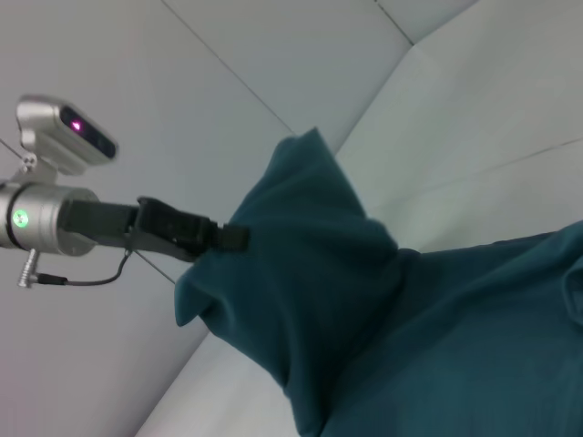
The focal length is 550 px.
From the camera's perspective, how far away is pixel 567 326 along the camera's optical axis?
1.159 feet

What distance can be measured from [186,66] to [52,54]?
9.16 inches

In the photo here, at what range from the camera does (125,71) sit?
3.253 feet

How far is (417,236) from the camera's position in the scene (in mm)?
618

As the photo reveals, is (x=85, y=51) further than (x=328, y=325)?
Yes

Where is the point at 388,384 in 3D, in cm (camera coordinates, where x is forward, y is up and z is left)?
(44.9, -13.3, -7.4)

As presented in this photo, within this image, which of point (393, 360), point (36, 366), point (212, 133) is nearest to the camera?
point (393, 360)

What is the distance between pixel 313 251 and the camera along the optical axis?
0.513m

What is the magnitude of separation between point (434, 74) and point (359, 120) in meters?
0.236

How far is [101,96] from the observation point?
0.964m

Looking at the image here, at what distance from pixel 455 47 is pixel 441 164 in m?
0.440

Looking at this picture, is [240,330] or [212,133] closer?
[240,330]

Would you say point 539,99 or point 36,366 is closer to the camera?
point 539,99

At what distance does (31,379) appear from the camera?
2.791 feet

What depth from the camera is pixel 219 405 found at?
722 millimetres

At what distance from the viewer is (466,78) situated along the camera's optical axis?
34.45 inches

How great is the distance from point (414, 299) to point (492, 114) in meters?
0.315

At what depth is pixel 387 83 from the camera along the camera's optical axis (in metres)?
1.265

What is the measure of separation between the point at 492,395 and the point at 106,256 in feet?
2.375

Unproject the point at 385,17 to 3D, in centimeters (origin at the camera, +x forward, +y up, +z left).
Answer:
(131.1, 48.0, -21.0)

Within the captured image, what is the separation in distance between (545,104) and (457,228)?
6.96 inches

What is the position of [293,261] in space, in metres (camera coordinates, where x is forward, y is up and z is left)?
(0.498, -0.037, 0.003)

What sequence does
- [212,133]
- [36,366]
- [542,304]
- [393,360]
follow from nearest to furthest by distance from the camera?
[542,304] → [393,360] → [36,366] → [212,133]
